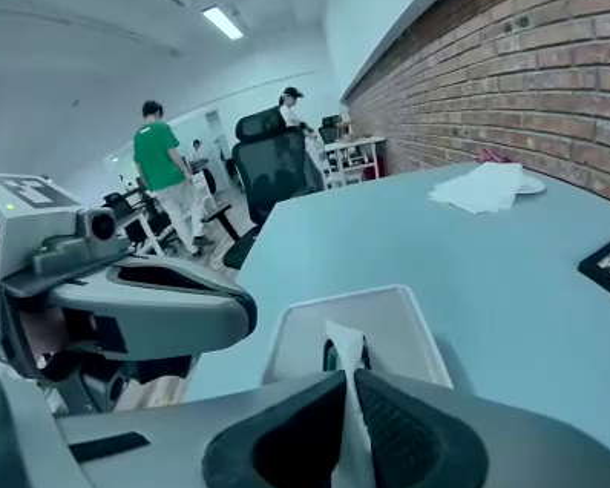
(1) Say the depth of the tissue box at (408, 329). I need it in centimetres. A rough figure will do.
Solution: ~15 cm
(2) In this picture, how far from the camera is the spot at (327, 77)? I need it in centimetres. A rough figure will do.
Solution: ~385 cm
(3) what depth is the spot at (549, 366) at
I need it in centimetres. A rough figure will do.
Solution: ~11 cm
